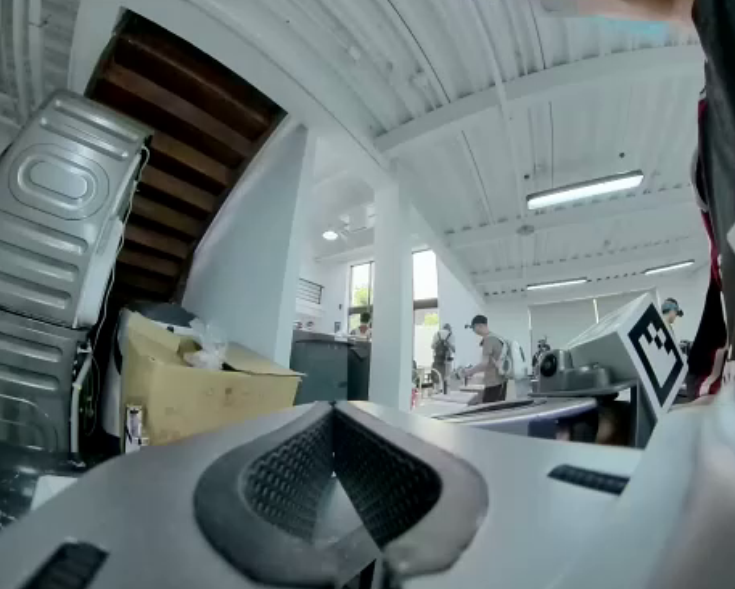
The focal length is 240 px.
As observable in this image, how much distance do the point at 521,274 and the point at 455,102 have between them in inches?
161.69

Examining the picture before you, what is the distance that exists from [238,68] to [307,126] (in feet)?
1.994

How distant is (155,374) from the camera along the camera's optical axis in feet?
1.591

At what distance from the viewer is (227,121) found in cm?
134.7

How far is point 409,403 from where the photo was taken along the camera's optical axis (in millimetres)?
1757

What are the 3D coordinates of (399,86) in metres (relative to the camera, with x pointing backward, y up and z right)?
(-1.455, 1.505, 0.290)

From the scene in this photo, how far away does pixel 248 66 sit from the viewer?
38.32 inches

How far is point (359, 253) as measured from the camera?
3.768m

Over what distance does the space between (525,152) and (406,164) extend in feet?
3.881

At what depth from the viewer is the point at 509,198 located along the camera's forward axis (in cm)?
272.2

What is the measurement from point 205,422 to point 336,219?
10.270 ft

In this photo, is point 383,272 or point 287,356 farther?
point 383,272

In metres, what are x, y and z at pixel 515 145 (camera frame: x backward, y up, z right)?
(-1.677, 1.172, 1.234)

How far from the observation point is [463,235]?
357.2 centimetres

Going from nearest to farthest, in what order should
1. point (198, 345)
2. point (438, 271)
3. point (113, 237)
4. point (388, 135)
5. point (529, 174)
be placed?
point (113, 237) → point (198, 345) → point (388, 135) → point (529, 174) → point (438, 271)

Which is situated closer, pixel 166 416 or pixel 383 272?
pixel 166 416

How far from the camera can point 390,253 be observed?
6.448 feet

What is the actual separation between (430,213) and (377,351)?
1978 millimetres

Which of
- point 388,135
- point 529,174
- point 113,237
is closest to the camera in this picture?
point 113,237

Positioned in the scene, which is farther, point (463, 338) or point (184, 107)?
point (463, 338)

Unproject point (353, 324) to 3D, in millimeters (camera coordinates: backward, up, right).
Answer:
(-3762, -465, -218)

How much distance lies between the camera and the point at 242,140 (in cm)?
149.1

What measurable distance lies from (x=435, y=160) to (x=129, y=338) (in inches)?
104.42
